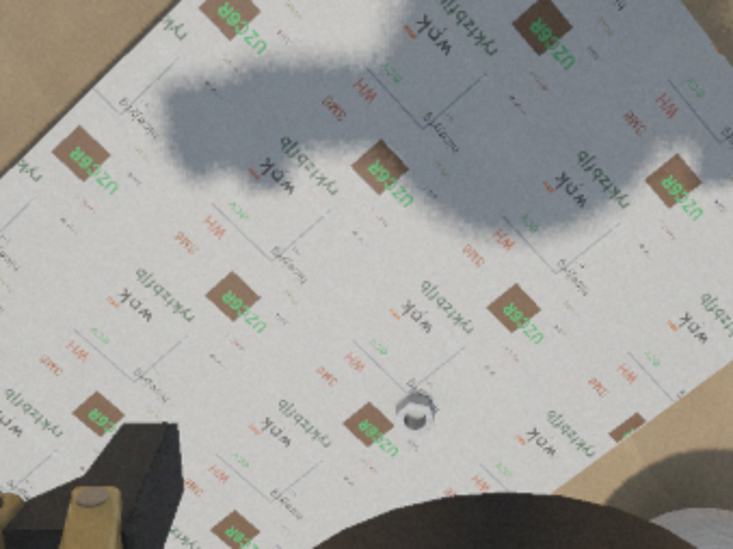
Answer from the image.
The z-distance from the camera to the book at pixel (362, 228) is 262 millimeters.
The estimated distance from the book at pixel (362, 228) to the nut at pixel (414, 424) is 58 millimeters.
Relative to the camera, the nut at pixel (414, 424) sits at a depth of 281 millimeters.
Pixel (37, 234) sits 265 millimeters from the camera.
The segment joining pixel (290, 284) and pixel (81, 446) has a length of 78 millimeters.
The distance from the camera to pixel (554, 316) is 271 millimeters.
